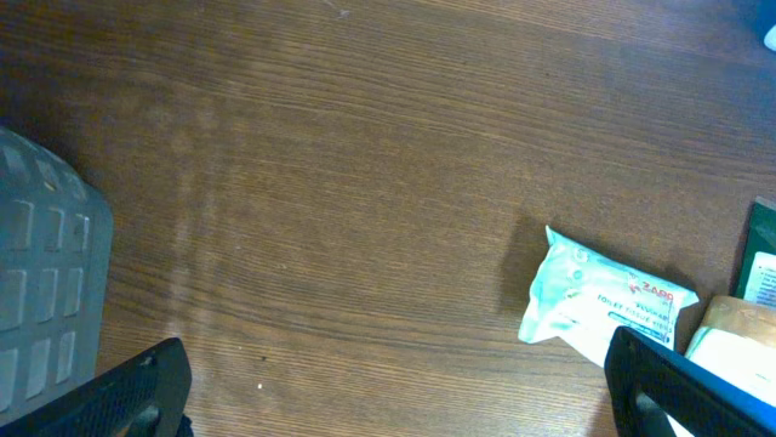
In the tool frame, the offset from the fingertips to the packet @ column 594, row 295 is 14 centimeters right, 9 centimeters down and 14 centimeters forward.
